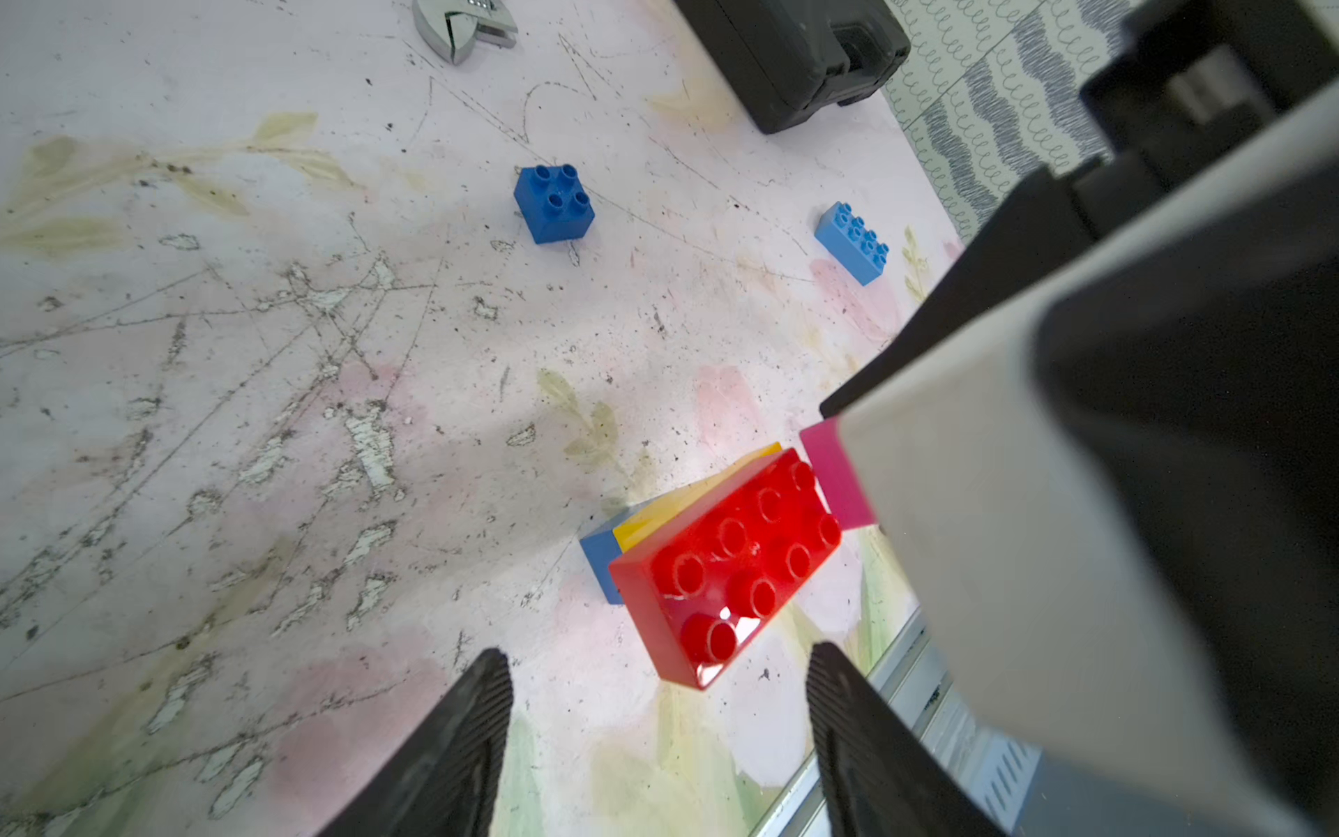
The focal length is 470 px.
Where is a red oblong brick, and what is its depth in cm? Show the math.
Position in the image: (723, 564)
Edges: (644, 642), (809, 464)
Size in pixels = √((809 - 644)² + (642 - 464)²) = 243 px
Physical size ≈ 6.7 cm
Distance from the camera = focal length · physical size / size in pixels = 470 · 6.7 / 243 = 13.0 cm
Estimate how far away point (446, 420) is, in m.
0.21
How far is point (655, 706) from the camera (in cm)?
21.5
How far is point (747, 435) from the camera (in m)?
0.29
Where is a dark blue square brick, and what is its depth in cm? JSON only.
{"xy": [555, 203], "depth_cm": 25.0}
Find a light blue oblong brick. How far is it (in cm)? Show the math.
Position in the image: (853, 242)
Edges: (824, 213), (881, 274)
Size in pixels = √((881 - 824)² + (274 - 213)²) = 83 px
Physical size ≈ 6.9 cm
Distance from the camera = focal length · physical size / size in pixels = 470 · 6.9 / 83 = 39.1 cm
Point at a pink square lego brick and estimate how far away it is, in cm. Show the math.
Position in the image: (835, 471)
Edges: (817, 424), (857, 528)
Size in pixels = √((857 - 817)² + (528 - 424)²) = 111 px
Physical size ≈ 3.2 cm
Distance from the camera = focal length · physical size / size in pixels = 470 · 3.2 / 111 = 13.5 cm
